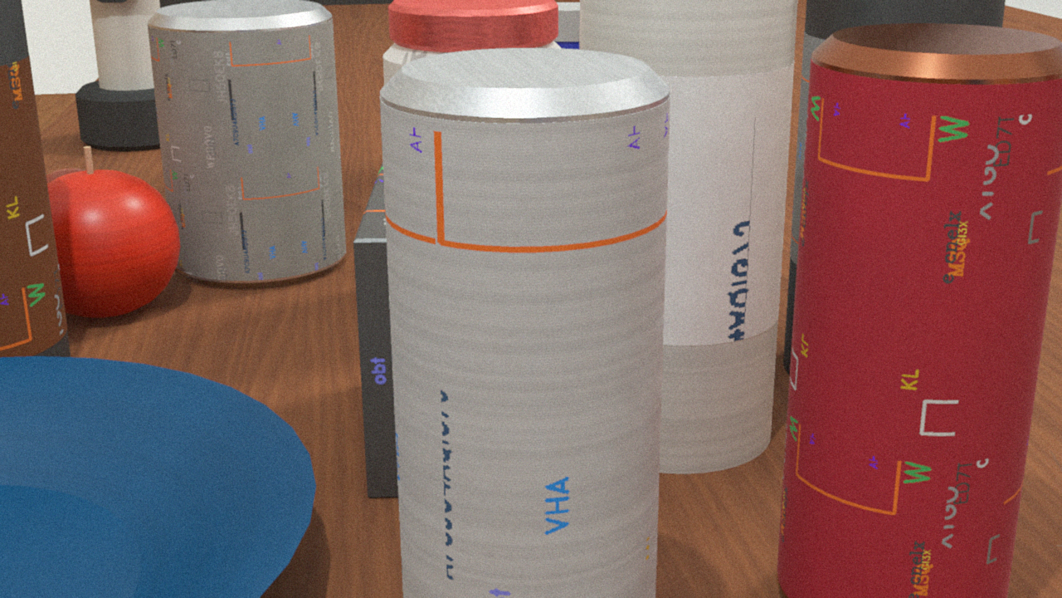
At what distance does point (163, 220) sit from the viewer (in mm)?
485

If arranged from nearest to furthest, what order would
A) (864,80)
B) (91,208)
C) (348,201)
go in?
1. (864,80)
2. (91,208)
3. (348,201)

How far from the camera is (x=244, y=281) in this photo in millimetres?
522

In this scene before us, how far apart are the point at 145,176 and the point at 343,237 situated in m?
0.208

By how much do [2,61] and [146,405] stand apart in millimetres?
117

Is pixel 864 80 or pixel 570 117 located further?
pixel 864 80

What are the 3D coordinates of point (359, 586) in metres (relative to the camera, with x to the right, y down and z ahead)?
(-0.042, 0.071, 0.315)

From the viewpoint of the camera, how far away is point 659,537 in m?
0.336

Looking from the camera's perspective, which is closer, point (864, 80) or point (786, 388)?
point (864, 80)

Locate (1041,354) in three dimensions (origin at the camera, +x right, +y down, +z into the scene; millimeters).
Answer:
(182, 20, 454)

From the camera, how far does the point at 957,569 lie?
276mm

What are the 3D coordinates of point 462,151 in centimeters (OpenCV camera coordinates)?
(-1.1, -2.5, 21.3)

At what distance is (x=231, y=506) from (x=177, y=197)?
0.228m

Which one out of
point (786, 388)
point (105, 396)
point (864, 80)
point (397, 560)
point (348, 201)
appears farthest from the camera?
point (348, 201)

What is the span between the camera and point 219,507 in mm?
326

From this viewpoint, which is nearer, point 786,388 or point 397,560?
point 397,560

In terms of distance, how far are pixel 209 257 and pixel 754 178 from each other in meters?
0.260

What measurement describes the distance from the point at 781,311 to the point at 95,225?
26.1cm

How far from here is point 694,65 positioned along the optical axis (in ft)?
1.083

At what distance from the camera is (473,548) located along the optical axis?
23.9cm

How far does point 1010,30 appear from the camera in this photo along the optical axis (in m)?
0.273

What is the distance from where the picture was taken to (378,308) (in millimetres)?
338

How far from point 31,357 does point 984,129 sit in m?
0.287
